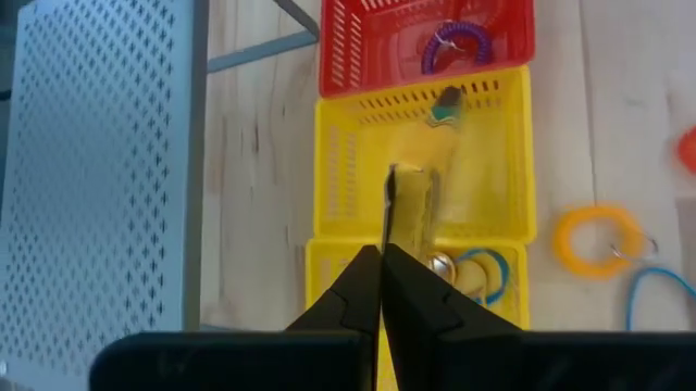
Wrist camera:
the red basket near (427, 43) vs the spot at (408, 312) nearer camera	the spot at (408, 312)
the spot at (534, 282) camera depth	25.3cm
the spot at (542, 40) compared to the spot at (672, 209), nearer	the spot at (672, 209)
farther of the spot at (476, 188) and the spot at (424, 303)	the spot at (476, 188)
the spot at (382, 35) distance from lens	32.2cm
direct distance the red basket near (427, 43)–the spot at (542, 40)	8.5cm
